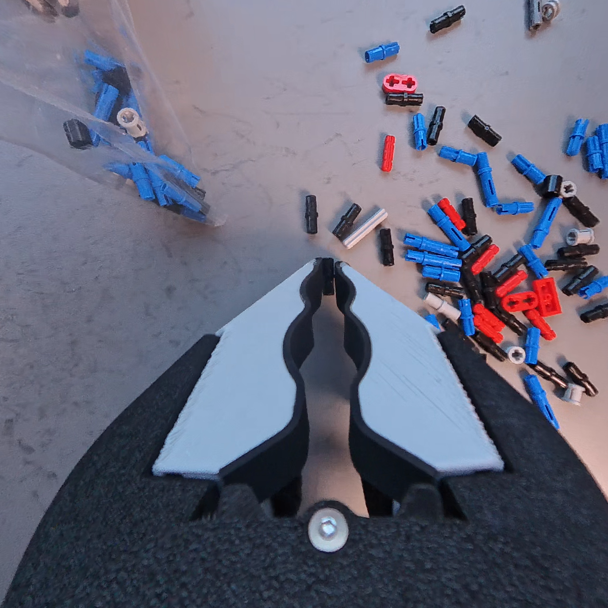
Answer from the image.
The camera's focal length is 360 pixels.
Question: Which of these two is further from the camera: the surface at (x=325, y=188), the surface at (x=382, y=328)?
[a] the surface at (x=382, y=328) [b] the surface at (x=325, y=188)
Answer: [b]

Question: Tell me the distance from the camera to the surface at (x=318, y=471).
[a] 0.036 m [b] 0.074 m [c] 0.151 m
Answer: [c]

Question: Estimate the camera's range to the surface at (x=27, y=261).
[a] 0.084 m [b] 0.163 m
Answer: [b]

